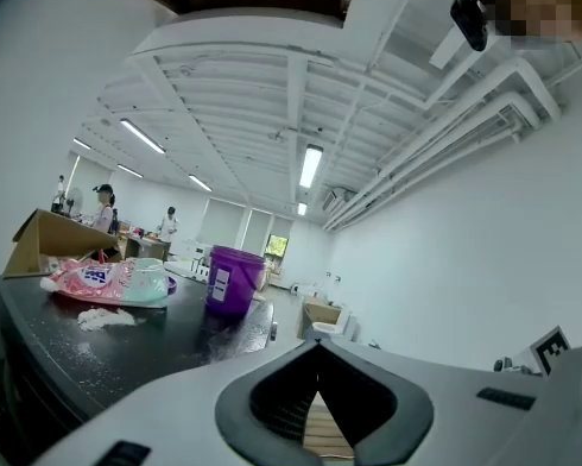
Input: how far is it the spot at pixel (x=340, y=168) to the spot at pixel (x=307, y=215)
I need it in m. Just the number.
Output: 1.94
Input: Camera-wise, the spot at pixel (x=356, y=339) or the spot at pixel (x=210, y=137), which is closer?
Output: spot at pixel (x=356, y=339)
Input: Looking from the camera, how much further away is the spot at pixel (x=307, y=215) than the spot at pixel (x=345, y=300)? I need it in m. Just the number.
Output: 1.40
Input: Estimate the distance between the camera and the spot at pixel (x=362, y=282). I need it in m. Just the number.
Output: 2.67
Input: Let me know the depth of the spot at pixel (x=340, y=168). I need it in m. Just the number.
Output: 2.77
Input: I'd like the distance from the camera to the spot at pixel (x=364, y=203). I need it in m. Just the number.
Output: 2.86
